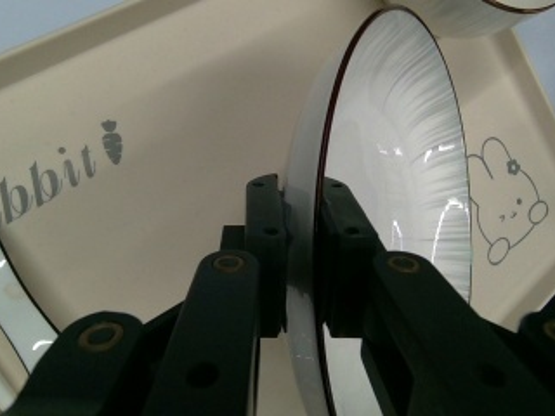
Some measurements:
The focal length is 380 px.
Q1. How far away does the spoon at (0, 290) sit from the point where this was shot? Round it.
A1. 6 in

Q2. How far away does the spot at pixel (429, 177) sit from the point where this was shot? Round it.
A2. 8 in

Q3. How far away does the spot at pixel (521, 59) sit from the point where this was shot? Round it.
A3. 10 in

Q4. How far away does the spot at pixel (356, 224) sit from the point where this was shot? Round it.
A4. 3 in

